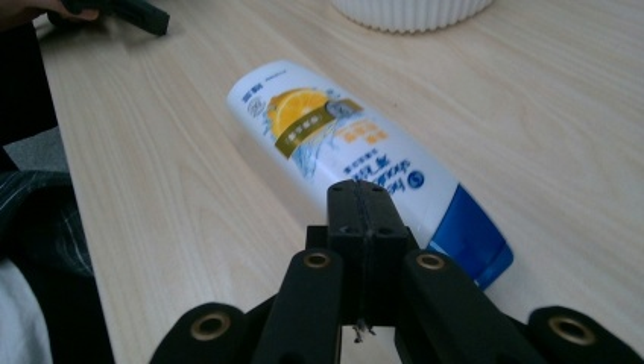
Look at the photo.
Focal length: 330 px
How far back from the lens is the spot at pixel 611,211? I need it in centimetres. 15.0
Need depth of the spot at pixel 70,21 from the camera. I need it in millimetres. 343
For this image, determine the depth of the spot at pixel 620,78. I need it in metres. 0.187
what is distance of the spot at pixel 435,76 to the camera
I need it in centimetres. 21.4
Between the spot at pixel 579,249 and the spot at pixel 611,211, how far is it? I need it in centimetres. 2.6
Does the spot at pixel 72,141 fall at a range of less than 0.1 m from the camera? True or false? false
